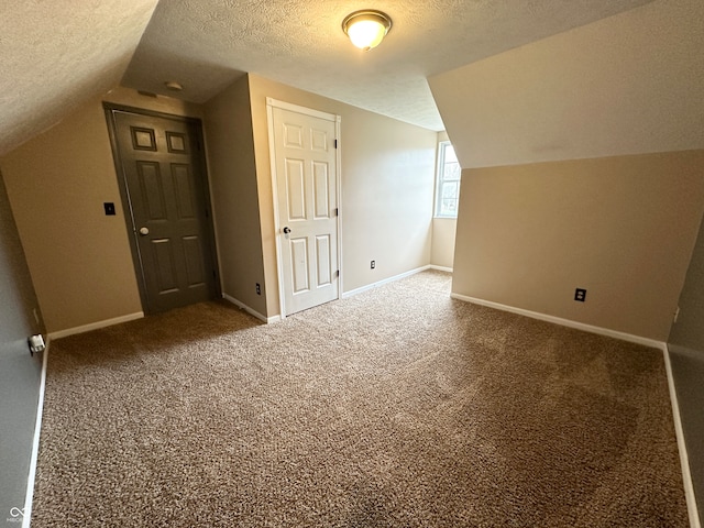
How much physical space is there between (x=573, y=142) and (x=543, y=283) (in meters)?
1.27

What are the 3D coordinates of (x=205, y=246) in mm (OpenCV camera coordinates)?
(-1694, -197, 3271)

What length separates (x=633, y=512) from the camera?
1092mm

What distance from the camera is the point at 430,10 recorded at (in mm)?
1524

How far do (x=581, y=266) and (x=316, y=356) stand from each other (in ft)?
8.10

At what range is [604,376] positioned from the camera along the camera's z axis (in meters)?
1.91

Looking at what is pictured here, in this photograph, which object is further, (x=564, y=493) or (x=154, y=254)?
(x=154, y=254)

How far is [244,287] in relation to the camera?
3.05 m

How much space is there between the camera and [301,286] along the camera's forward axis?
9.89ft

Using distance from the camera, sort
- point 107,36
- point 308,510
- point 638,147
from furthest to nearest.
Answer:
point 638,147 → point 107,36 → point 308,510

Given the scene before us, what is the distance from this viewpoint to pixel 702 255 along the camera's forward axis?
5.68ft

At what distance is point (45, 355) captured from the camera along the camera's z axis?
215 centimetres

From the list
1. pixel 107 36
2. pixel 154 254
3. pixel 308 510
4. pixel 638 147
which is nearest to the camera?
pixel 308 510

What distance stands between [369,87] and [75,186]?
2686 millimetres

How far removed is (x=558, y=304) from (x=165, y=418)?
3.27m

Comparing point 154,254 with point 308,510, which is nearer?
point 308,510

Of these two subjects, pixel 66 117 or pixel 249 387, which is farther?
pixel 66 117

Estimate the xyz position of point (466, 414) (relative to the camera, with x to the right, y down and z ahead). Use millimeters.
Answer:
(646, 844, 1595)

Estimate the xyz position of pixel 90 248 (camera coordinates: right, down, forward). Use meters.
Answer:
(-2.34, -0.14, 2.54)

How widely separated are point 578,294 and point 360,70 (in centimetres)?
273

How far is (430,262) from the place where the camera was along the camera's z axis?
487cm

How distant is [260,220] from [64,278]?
1736mm

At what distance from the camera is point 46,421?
5.08 ft
